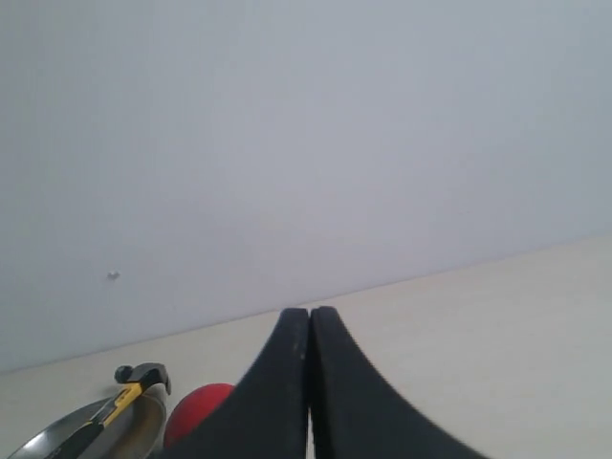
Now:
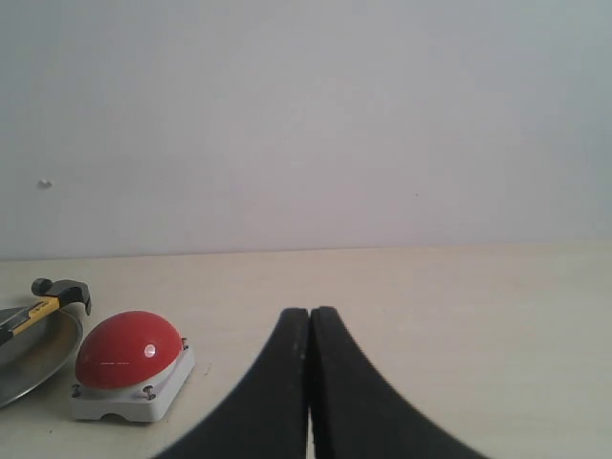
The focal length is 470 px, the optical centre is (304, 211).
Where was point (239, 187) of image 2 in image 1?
[288, 242]
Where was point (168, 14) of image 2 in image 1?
[192, 99]
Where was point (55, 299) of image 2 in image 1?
[137, 385]
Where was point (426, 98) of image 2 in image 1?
[451, 117]
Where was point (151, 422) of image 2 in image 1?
out of view
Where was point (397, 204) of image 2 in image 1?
[447, 226]
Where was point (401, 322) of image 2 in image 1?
[476, 348]
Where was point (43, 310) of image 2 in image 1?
[128, 397]
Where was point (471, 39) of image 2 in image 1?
[482, 51]
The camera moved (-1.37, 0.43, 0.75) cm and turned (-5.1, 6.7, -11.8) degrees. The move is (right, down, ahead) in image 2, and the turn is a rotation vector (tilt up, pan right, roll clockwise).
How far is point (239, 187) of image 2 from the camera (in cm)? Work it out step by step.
Same point in image 1: (288, 242)
Lens distortion: small
Corrected for the turn = (288, 242) rotated by (5.1, -6.7, 11.8) degrees = (231, 191)
Shift in x = 231 - 239 = -8 px, too small to triangulate
Estimated depth ≈ 67.0 cm
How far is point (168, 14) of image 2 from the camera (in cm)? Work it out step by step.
Same point in image 1: (192, 99)
Lens distortion: small
Corrected for the turn = (192, 99) rotated by (5.1, -6.7, 11.8) degrees = (160, 21)
Shift in x = 160 - 168 = -8 px, too small to triangulate
Estimated depth ≈ 58.6 cm
